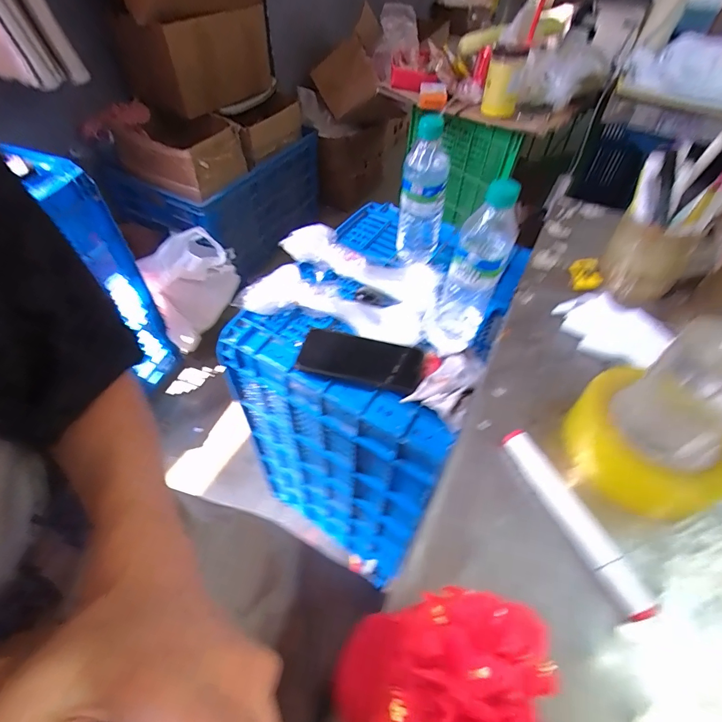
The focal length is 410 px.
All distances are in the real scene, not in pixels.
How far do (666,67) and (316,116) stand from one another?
1.28 metres

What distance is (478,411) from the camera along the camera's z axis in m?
0.40

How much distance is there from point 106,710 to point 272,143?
168.5 centimetres

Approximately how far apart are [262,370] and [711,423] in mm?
492

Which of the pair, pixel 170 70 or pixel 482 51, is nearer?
pixel 482 51

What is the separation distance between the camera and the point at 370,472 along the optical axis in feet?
1.98

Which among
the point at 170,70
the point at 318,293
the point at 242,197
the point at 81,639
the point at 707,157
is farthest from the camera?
the point at 242,197

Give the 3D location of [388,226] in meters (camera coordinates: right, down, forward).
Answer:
(0.053, -0.260, 0.782)

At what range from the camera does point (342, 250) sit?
646 millimetres

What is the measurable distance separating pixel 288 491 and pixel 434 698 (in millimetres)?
810

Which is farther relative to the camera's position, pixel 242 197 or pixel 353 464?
pixel 242 197

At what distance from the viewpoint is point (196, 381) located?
1367 millimetres

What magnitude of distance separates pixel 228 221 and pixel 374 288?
3.865ft

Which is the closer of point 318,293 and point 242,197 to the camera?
point 318,293

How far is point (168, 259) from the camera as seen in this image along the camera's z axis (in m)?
1.25

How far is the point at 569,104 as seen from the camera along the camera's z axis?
3.308 ft

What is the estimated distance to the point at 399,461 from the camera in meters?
0.52

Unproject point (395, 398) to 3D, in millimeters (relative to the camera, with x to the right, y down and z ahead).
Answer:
(44, 48, 516)

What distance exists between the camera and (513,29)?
95.7 centimetres

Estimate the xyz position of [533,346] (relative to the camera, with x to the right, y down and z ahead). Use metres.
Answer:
(0.193, -0.016, 0.452)

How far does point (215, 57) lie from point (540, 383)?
1.52m

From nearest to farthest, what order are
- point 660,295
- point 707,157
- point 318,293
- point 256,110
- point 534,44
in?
point 707,157 → point 660,295 → point 318,293 → point 534,44 → point 256,110

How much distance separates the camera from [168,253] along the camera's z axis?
4.064ft
